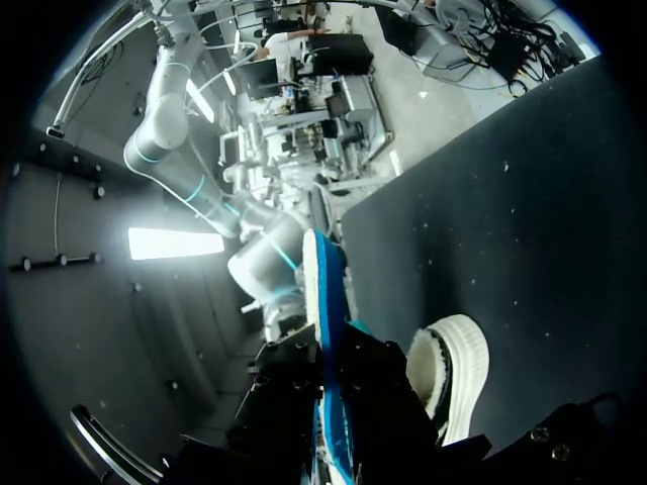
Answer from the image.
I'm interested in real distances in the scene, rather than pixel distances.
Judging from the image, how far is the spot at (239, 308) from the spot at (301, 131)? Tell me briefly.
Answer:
I get 4.01 m.
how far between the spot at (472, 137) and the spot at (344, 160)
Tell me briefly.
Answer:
Estimated: 3.14 m.
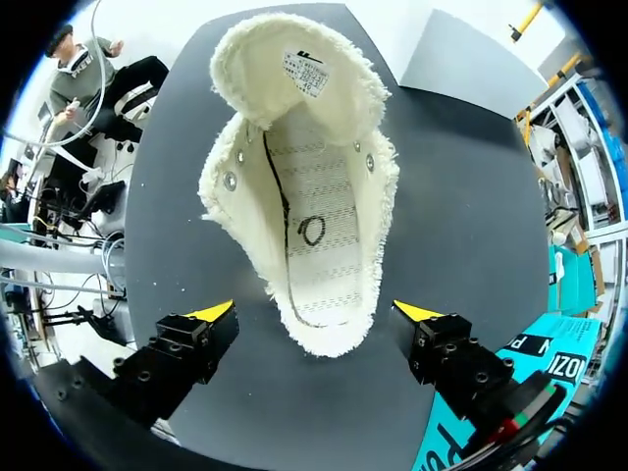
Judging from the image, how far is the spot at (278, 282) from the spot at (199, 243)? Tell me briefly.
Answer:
I get 0.10 m.
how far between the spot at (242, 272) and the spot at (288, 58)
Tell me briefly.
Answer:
Estimated: 0.17 m.
